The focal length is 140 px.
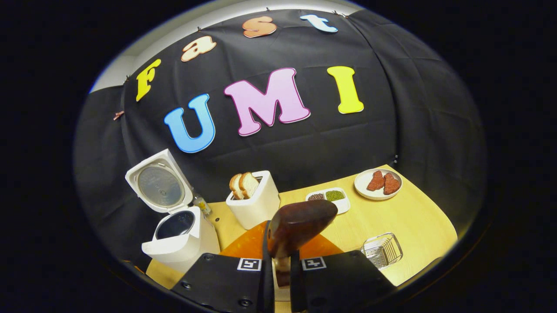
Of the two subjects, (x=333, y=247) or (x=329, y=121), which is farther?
(x=329, y=121)

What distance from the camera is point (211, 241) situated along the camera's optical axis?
33.1 centimetres

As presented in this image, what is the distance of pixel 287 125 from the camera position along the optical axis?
63.7 centimetres

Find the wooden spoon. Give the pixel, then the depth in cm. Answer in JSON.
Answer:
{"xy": [300, 224], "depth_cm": 6.1}

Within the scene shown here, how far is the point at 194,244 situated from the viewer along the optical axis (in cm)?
23.9

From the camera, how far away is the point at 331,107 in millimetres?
608

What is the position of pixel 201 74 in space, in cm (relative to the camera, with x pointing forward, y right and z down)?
(51.4, -40.6, -50.5)

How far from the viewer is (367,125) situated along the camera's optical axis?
2.106 ft

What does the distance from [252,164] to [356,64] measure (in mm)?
887

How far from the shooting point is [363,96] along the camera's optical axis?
585mm

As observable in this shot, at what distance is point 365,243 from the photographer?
0.803 feet

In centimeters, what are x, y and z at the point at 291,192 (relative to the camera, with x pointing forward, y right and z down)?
(63.3, 5.6, 17.2)

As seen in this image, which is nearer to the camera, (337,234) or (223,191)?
(337,234)

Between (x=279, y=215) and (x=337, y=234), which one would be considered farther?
(x=337, y=234)

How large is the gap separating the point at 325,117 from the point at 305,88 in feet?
0.61

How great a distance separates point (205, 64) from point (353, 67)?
0.81 m

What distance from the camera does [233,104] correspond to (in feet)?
1.94

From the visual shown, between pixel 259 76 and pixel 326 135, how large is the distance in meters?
0.47
